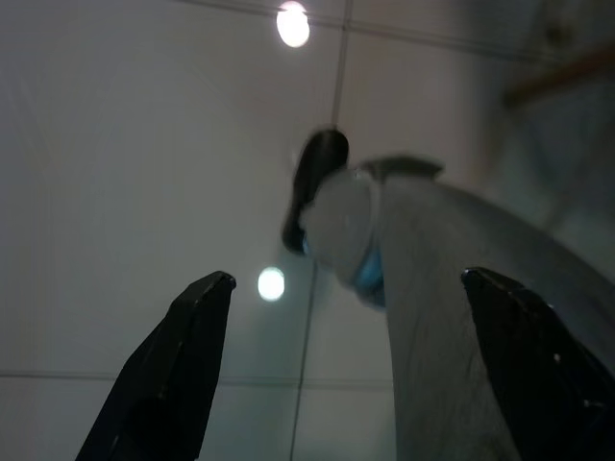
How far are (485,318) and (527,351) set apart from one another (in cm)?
1.8

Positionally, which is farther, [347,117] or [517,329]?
[347,117]

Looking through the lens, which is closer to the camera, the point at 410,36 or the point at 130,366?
the point at 130,366

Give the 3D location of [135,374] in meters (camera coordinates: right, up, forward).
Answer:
(-0.032, -0.027, 0.072)

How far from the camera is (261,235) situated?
68.9cm

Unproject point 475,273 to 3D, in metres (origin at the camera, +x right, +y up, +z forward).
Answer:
(0.045, -0.012, 0.107)

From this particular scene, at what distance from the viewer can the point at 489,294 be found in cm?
9.9

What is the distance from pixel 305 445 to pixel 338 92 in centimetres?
68.8

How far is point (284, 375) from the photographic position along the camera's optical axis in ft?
2.459

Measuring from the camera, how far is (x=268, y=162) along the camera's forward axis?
0.664m

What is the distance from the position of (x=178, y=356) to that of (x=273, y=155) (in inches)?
23.92

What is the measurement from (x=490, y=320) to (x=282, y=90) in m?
0.602

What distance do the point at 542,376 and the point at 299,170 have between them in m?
0.574

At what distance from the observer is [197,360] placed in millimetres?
83

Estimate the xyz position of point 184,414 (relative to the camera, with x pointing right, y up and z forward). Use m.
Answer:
(-0.024, -0.036, 0.075)

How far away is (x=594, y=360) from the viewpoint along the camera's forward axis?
0.238 ft

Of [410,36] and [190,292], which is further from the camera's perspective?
[410,36]

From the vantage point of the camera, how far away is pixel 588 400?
2.60 inches

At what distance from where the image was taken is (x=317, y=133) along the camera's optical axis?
2.058ft

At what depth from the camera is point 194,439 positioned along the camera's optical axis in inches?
3.18
